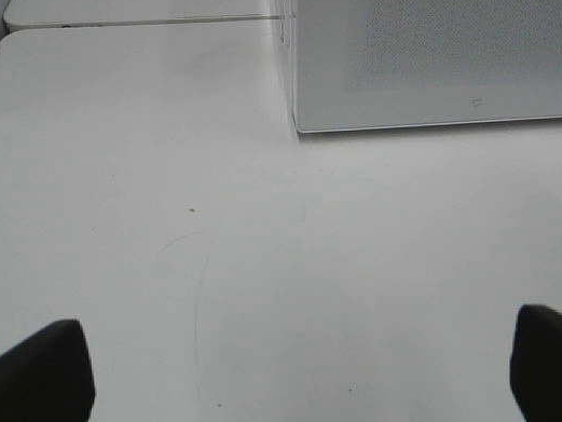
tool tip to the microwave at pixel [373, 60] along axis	16 in
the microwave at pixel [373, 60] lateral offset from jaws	right: 3 in
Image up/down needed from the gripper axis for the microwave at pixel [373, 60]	up
